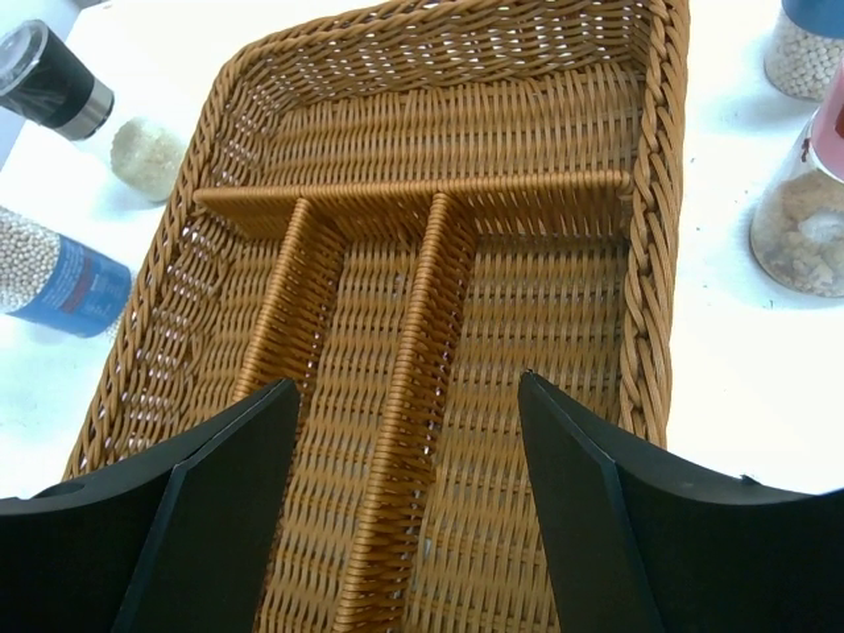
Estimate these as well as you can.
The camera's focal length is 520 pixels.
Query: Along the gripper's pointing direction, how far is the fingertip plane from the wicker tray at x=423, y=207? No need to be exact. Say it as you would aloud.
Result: five inches
